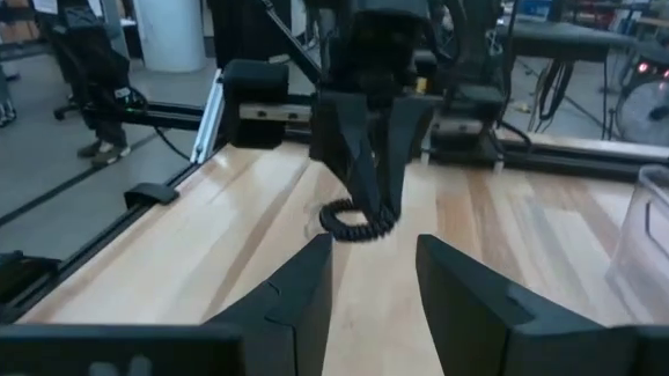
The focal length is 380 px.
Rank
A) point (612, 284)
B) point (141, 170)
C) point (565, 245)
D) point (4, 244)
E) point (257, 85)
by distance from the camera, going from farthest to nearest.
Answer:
point (141, 170) → point (4, 244) → point (565, 245) → point (612, 284) → point (257, 85)

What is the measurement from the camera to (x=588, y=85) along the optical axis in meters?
3.51

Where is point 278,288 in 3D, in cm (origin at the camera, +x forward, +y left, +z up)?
(7.2, 1.1, -1.9)

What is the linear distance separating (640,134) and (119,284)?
3.38 meters

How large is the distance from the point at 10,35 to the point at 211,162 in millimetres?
3752

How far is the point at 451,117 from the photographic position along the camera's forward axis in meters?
0.27

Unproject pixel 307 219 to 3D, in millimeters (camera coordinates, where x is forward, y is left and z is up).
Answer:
(415, 30, -34)

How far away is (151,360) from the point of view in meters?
0.04

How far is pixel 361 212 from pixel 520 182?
0.39 meters

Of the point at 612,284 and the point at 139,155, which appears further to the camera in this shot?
the point at 139,155

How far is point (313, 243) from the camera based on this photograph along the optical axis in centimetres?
10.0

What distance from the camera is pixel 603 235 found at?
1.343 feet

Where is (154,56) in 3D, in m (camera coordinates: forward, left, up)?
(3.699, 1.776, 1.303)

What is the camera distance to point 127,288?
1.030 feet

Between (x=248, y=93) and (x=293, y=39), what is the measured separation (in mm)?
332

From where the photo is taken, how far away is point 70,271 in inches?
12.94

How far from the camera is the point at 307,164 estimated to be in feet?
1.74

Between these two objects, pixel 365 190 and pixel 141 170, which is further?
pixel 141 170

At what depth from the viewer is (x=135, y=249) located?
359 mm

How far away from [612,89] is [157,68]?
13.633 ft

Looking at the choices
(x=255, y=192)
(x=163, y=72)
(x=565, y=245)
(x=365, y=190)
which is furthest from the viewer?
(x=163, y=72)

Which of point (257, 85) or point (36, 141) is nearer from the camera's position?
point (257, 85)

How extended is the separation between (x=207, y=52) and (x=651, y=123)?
3.90 metres
